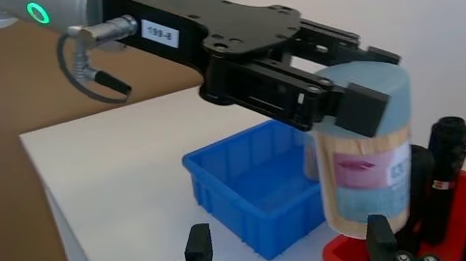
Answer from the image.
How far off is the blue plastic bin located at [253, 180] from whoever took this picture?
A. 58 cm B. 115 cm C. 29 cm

A

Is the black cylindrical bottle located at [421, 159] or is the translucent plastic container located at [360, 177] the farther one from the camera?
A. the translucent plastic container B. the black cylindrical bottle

B

